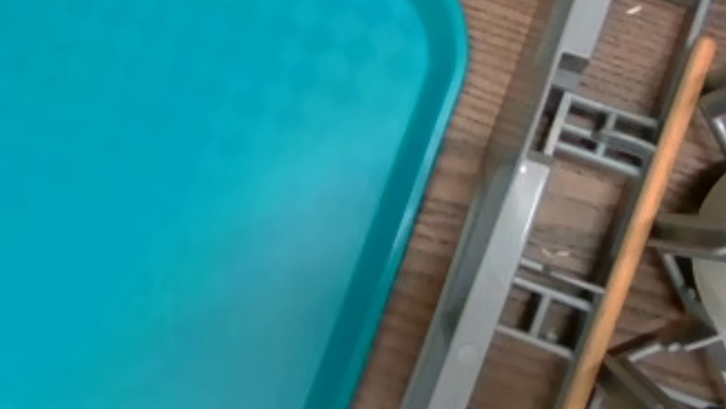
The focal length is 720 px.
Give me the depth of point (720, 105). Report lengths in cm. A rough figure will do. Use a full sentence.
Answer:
Judging by eye, point (720, 105) is 24 centimeters from the camera.
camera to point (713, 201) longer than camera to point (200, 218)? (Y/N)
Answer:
N
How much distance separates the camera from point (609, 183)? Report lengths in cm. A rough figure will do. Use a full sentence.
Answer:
The camera sees point (609, 183) at a depth of 28 centimeters.
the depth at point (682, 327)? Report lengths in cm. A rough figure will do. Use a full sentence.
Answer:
Point (682, 327) sits 27 centimeters from the camera.
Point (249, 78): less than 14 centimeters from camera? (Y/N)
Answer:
N
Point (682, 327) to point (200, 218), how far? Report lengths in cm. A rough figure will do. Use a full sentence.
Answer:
The segment joining point (682, 327) and point (200, 218) has a length of 19 centimeters.
